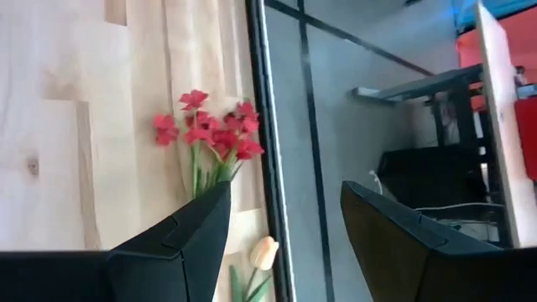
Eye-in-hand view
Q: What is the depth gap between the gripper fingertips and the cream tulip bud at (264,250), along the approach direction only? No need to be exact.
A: 21 centimeters
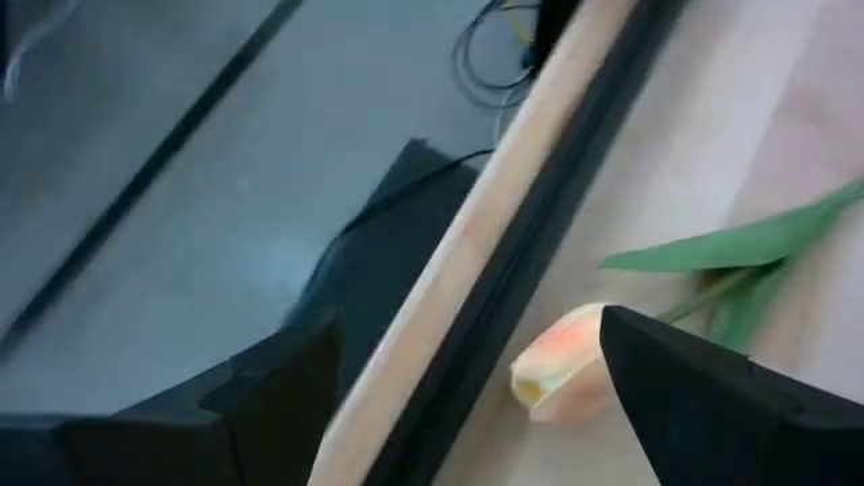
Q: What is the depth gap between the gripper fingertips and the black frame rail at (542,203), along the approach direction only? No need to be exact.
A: 7 centimeters
